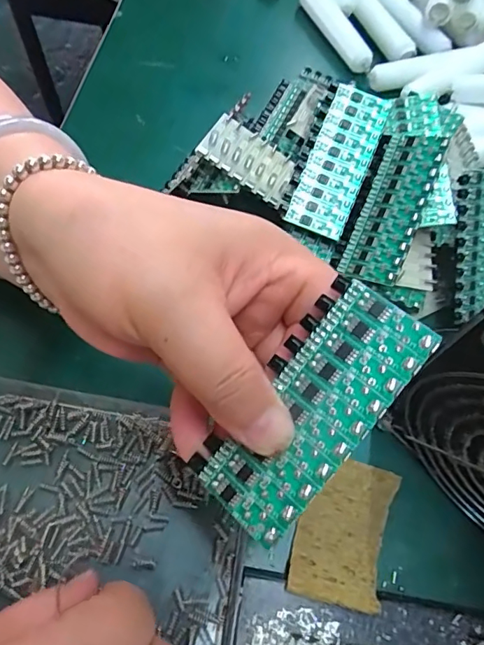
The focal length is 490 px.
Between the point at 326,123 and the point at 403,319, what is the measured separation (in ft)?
0.50

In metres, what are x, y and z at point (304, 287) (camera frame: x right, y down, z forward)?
(0.019, -0.011, 0.150)

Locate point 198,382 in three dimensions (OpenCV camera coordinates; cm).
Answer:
(-1.2, 1.7, 13.5)

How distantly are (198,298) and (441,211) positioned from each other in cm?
15.9

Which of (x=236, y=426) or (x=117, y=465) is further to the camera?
(x=117, y=465)

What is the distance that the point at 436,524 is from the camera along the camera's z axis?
0.23 metres

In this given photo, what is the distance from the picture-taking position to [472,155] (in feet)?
0.94

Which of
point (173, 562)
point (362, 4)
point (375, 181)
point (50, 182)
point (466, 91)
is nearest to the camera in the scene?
point (50, 182)

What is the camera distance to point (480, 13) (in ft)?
1.06

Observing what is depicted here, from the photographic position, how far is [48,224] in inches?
5.94

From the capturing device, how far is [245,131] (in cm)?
27.7

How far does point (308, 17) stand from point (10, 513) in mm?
382

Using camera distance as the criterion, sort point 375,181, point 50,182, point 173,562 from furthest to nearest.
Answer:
point 375,181
point 173,562
point 50,182

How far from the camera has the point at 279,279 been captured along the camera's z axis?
0.15 metres

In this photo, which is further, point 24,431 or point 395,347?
point 24,431

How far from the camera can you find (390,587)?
21.2cm

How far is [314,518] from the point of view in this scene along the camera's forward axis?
0.22 m

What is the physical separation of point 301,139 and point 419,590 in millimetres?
232

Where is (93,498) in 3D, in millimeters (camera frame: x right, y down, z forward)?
(-67, 79, 217)

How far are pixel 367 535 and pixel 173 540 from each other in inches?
3.39

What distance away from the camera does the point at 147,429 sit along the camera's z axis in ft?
0.75

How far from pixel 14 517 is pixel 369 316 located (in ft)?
0.57
